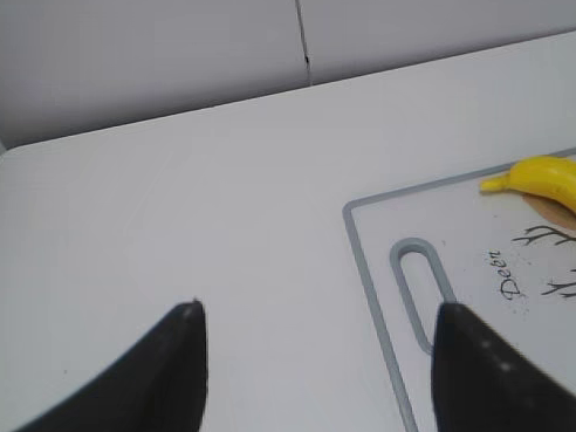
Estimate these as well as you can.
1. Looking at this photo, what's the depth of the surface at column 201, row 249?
The surface at column 201, row 249 sits about 54.7 cm away.
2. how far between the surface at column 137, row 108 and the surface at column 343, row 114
About 25.4 cm, straight-line.
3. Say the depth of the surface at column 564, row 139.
Depth: 54.6 cm.
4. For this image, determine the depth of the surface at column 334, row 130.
Estimated at 61.5 cm.
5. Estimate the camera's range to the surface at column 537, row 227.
It's 48.5 cm away.
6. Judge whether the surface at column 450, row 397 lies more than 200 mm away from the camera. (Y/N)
N
